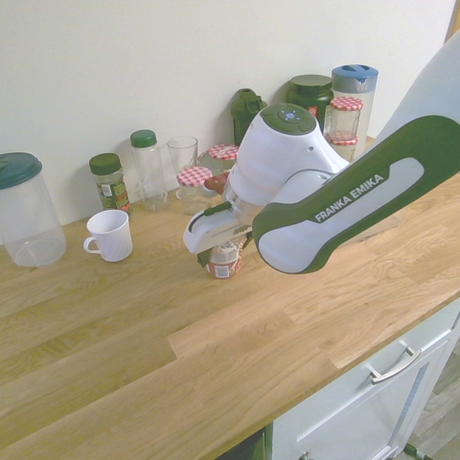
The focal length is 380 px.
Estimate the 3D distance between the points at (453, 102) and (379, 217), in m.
0.115
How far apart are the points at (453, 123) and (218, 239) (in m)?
0.383
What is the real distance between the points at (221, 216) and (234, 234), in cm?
7.1
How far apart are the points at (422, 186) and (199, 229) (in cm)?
31.9
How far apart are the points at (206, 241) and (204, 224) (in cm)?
4.4
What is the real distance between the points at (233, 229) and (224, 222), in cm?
4.5
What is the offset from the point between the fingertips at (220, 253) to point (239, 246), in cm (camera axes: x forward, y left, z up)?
1.4, -3.6, 1.3
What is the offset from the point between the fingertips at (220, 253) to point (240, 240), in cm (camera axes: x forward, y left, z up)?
0.2, -3.8, 2.6
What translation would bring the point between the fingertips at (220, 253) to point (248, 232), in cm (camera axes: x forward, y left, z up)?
-3.3, -5.3, 4.2
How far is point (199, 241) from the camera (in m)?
0.580
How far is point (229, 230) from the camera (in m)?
0.613
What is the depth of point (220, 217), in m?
0.575
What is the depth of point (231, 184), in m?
0.548
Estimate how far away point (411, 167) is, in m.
0.325
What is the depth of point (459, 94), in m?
0.301
